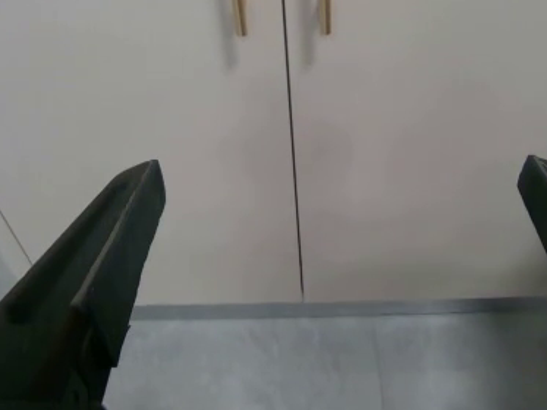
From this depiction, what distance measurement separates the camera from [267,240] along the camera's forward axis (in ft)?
2.31

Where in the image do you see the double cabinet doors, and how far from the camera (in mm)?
(427, 117), 552 mm

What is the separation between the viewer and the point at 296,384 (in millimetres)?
801

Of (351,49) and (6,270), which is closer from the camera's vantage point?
(351,49)

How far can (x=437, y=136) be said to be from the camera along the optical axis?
0.57m

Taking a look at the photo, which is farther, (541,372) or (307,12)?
(541,372)

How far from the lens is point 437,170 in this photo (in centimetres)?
60.5

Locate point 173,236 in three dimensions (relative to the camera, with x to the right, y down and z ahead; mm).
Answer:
(-142, 44, 704)

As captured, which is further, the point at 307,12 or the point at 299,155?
the point at 299,155

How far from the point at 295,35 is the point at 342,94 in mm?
87

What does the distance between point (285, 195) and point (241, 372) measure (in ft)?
1.16

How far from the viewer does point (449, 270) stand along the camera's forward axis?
0.73m

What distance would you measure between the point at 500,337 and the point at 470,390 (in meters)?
0.12

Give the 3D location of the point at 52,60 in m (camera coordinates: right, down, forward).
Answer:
(-0.235, -0.155, 0.525)

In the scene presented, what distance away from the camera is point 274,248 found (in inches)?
28.15

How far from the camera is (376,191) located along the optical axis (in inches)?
24.93

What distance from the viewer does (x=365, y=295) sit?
0.78 metres

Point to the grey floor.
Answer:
(326,365)

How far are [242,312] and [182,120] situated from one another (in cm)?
43.0
